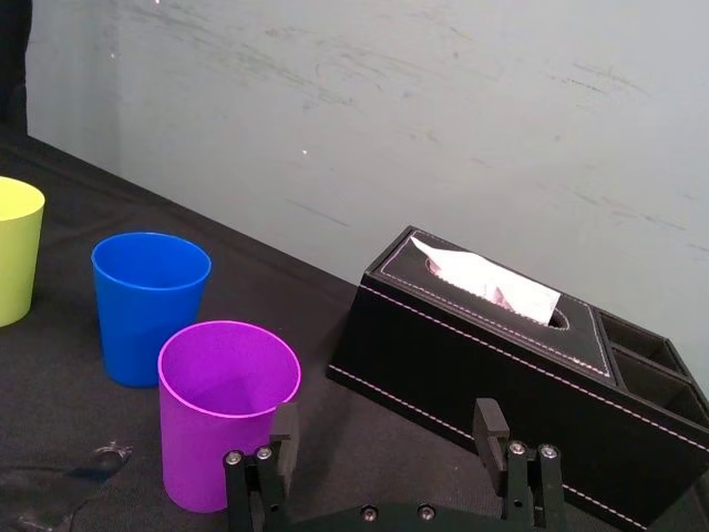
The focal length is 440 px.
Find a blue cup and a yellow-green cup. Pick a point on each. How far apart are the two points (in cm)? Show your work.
Blue cup: pixel (151, 276), depth ≈ 28.5 cm
Yellow-green cup: pixel (20, 200), depth ≈ 27.9 cm
Offset across the image ≈ 9.6 cm
Depth offset = 28.5 - 27.9 = 0.6 cm
Total distance = √(offset across the image² + depth offset²) = √(9.6² + 0.6²) = 9.6 cm
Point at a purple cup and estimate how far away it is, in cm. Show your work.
Location: (227, 371)
Edge pixels: (164, 483), (253, 326)
Size in pixels = √((253 - 164)² + (483 - 326)²) = 180 px
True size ≈ 8.8 cm
Distance = focal length × true size / size in pixels = 440 × 8.8 / 180 = 21.5 cm
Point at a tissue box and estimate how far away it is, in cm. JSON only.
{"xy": [587, 382], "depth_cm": 26.5}
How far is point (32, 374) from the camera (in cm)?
25.5
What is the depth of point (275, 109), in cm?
70.1
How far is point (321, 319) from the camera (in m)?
0.40
